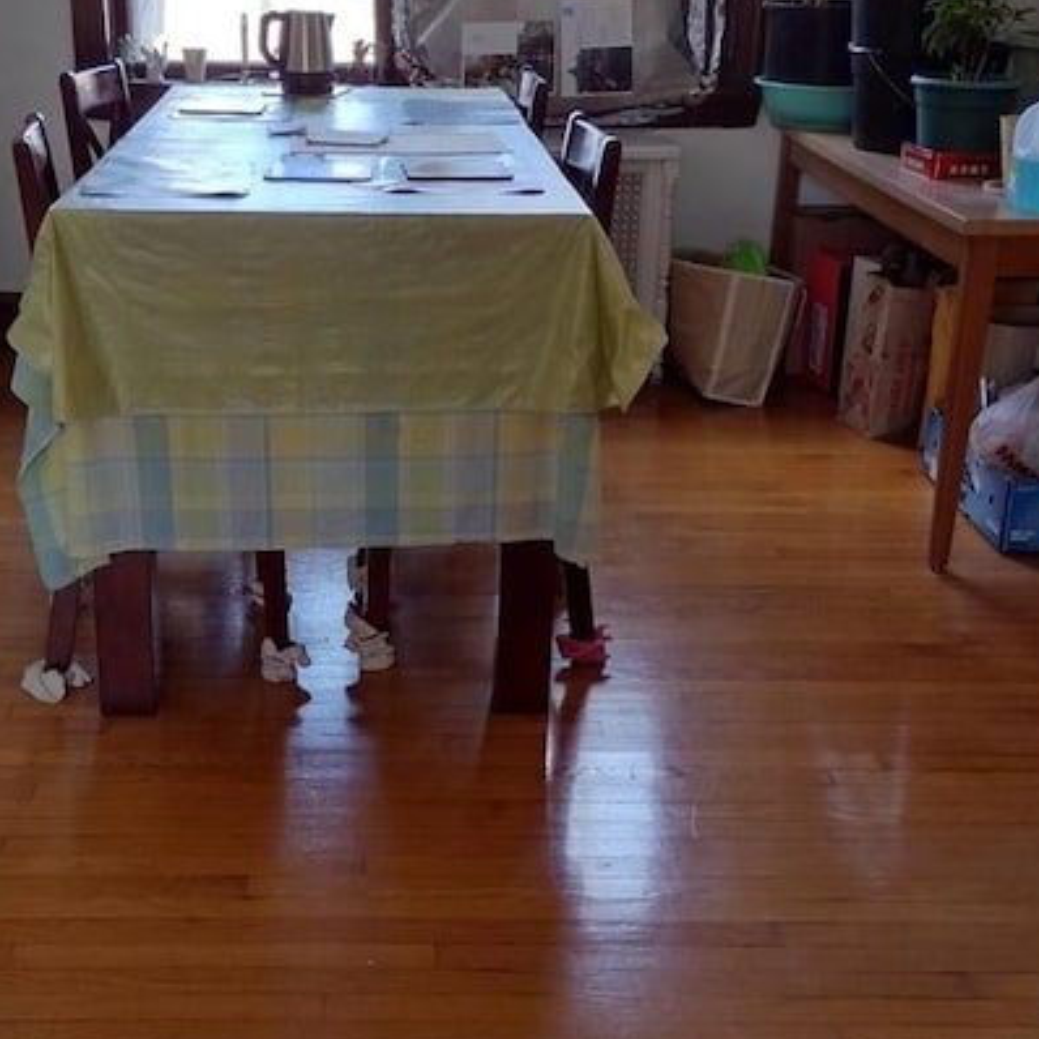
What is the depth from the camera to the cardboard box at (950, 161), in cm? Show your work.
Edge pixels: (901, 159), (1000, 171)
Real size across the view ≈ 22.3 cm
Size in the image = √((1000 − 901)² + (171 − 159)²) = 100 px
Focal length ≈ 1530 px
Depth = focal length × real size ÷ size in the image = 1530 × 22.3 ÷ 100 = 341.2 cm
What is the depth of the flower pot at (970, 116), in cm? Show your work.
Edge pixels: (913, 107), (1015, 107)
Real size across the view ≈ 22.5 cm
Size in the image = 1015 − 913 = 102 px
Depth = focal length × real size ÷ size in the image = 1530 × 22.5 ÷ 102 = 337.5 cm
